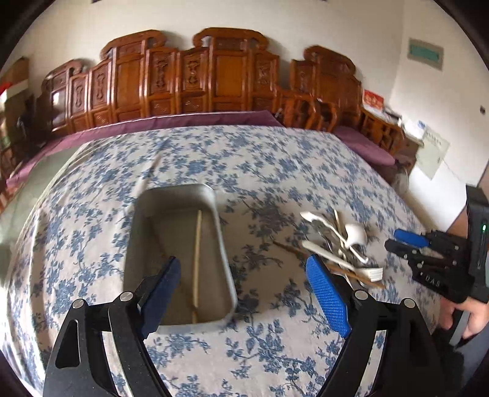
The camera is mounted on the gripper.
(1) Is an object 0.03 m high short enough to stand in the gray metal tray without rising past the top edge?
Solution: yes
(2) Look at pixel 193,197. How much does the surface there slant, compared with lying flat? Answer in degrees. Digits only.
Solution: 83
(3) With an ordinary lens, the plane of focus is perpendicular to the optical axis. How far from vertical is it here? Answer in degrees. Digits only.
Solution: 41
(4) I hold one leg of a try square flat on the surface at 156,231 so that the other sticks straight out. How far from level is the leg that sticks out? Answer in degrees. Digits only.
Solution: 87
